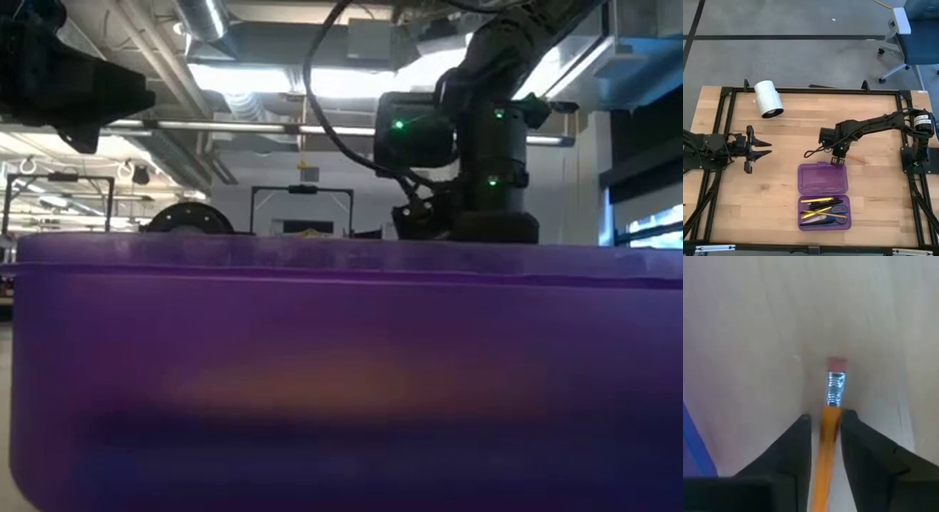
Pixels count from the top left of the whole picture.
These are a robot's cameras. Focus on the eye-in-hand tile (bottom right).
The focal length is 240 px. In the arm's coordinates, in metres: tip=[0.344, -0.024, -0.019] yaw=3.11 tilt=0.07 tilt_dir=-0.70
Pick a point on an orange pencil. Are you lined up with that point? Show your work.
Orange pencil: pixel (825, 450)
Where the gripper would land: (824, 430)
Offset right in the image: about 0.000 m
Offset up in the image: about -0.003 m
Image right, in the arm's axes = (cos(yaw), sin(yaw)) = (cos(3.11), sin(3.11)) = (-1.000, 0.032)
Image up, in the arm's axes = (-sin(yaw), cos(yaw)) = (-0.032, -1.000)
Move = offset right * image right + offset up * image up = 0.000 * (-1.000, 0.032) + (-0.003) * (-0.032, -1.000) = (0.000, 0.003) m
Target = tip + move = (0.344, -0.024) + (0.000, 0.003) = (0.344, -0.021) m
Length of the move = sqrt(0.000^2 + 0.003^2) = 0.003 m
Lined up (within 0.02 m)? 0.003 < 0.02, so yes
